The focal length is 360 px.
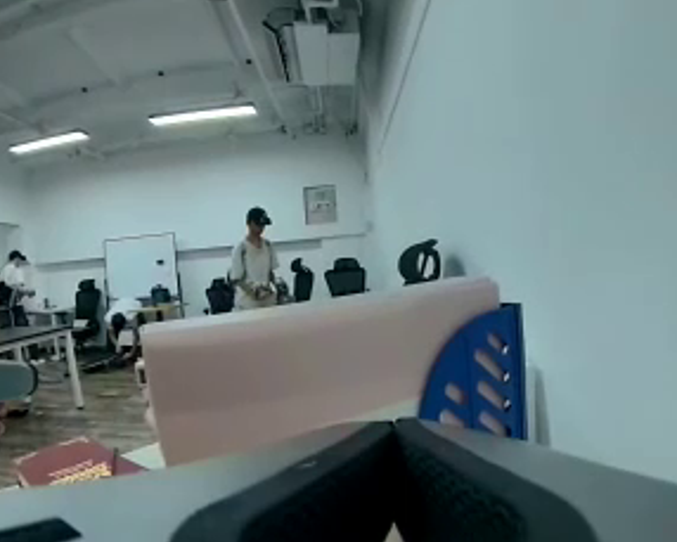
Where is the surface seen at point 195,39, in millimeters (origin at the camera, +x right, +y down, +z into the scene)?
(-1655, -2515, 3418)

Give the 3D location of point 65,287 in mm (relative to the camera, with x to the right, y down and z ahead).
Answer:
(-4664, 356, 5468)

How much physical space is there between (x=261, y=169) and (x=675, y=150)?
547.5cm

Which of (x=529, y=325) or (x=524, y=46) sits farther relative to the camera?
(x=529, y=325)

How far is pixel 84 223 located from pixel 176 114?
2.861 metres

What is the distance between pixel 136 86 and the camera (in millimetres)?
4167

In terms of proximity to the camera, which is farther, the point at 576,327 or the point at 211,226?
the point at 211,226

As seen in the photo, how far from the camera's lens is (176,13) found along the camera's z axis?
294.7 centimetres

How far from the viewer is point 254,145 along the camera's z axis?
209.60 inches

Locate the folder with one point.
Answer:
[316,360]

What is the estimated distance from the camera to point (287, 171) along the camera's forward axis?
5.375m

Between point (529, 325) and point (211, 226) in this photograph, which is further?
point (211, 226)

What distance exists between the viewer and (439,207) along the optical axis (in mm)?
1578

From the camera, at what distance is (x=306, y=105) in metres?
4.794

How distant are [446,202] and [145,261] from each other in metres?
5.352

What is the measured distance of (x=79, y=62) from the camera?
11.350 ft

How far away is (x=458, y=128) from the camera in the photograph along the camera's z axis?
3.897ft

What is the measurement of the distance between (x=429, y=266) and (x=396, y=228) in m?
1.553
